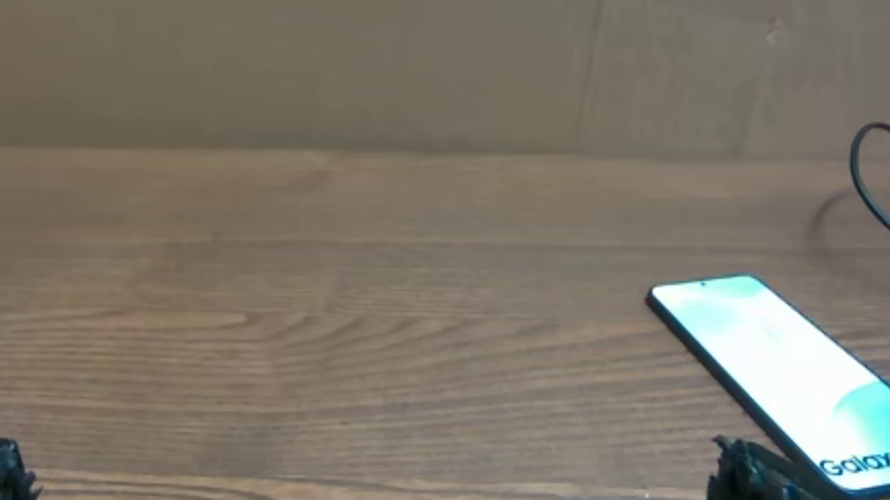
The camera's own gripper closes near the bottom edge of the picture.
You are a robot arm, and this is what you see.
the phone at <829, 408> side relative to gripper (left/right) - right
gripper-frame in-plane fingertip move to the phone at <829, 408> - 0.23 m to the right, 0.14 m down
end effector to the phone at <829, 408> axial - 0.19 m
